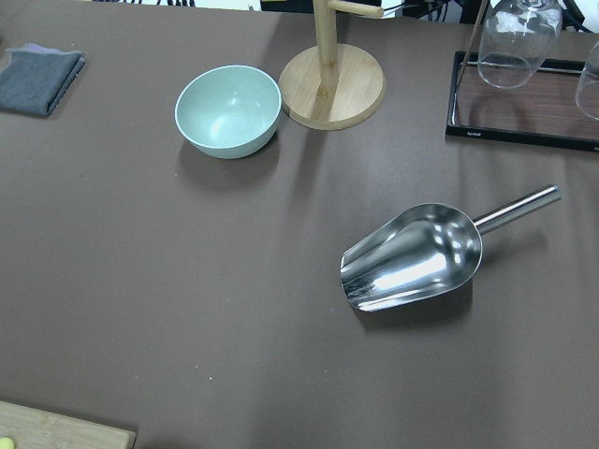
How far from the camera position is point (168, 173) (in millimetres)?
570

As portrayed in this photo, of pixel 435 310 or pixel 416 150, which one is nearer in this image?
pixel 435 310

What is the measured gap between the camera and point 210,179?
55.8cm

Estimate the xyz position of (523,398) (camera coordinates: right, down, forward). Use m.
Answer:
(0.210, 0.165, 0.407)

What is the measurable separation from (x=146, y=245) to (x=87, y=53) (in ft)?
1.243

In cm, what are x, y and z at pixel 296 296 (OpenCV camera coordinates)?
(-0.5, 8.1, 47.5)

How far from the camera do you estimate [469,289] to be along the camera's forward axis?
45.9cm

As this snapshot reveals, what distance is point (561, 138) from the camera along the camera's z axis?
0.516m

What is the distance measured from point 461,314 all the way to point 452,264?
5.4 cm

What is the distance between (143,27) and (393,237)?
1.804ft

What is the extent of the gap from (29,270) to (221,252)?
0.237 meters

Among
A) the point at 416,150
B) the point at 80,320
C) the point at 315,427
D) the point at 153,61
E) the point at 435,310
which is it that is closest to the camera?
the point at 315,427

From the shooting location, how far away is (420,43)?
0.626 metres

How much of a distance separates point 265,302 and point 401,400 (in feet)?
0.560

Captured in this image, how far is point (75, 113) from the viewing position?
0.638 m

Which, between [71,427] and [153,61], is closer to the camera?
[71,427]

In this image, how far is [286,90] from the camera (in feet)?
1.977

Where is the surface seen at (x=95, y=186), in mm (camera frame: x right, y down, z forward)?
(-270, -48, 572)

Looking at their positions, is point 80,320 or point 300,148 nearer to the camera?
point 80,320

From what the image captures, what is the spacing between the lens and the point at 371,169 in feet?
1.767

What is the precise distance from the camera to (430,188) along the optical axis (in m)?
0.518

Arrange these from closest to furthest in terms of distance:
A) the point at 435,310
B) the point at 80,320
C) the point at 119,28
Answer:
the point at 435,310, the point at 80,320, the point at 119,28

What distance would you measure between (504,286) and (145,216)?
0.426 meters
